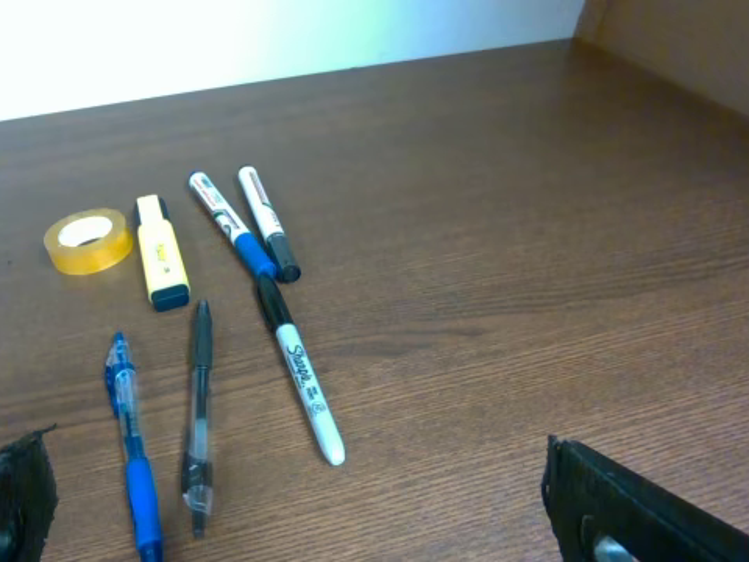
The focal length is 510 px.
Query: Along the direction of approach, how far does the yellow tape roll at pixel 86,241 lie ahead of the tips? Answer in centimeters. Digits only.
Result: 26.6
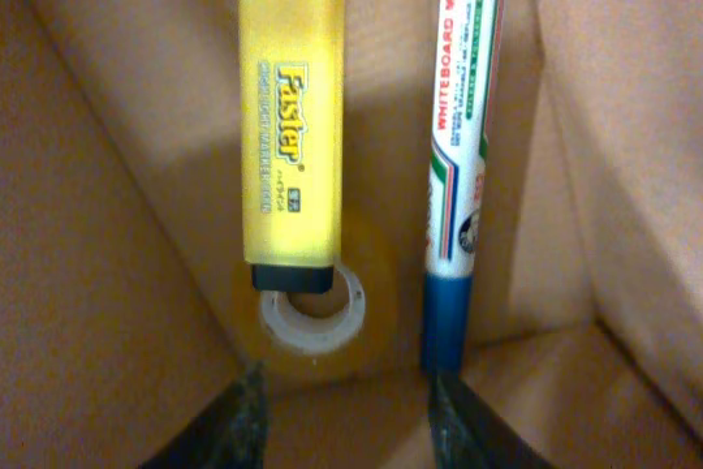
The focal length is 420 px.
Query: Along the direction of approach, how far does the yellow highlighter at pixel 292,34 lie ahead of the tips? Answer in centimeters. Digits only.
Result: 3.4
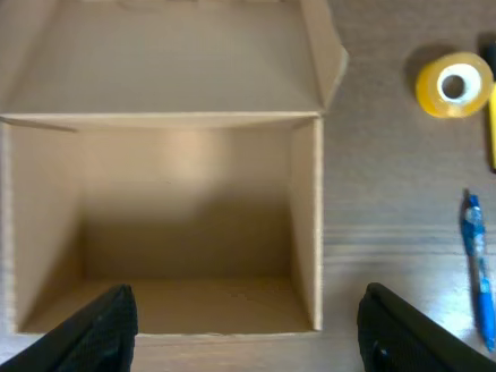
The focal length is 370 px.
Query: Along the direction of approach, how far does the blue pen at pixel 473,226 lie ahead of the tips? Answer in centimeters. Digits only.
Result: 20.0
